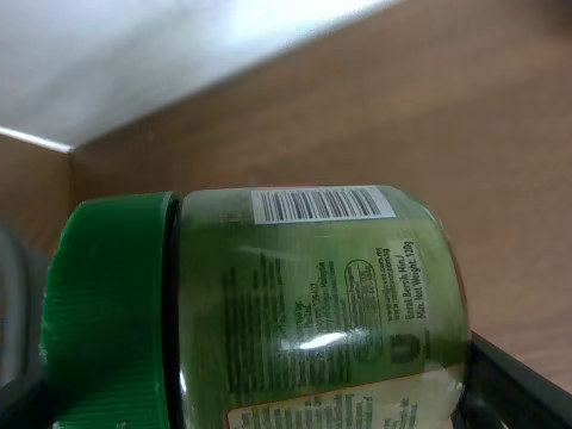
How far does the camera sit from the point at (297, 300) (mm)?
About 71 millimetres from the camera.
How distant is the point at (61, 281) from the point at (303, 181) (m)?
It comes to 0.423 metres.
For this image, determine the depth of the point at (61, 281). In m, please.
0.070 metres or so.
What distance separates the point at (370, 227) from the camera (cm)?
Looks like 8.2 centimetres.
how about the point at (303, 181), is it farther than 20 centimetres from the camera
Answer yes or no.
yes
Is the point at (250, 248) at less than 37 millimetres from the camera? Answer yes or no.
no
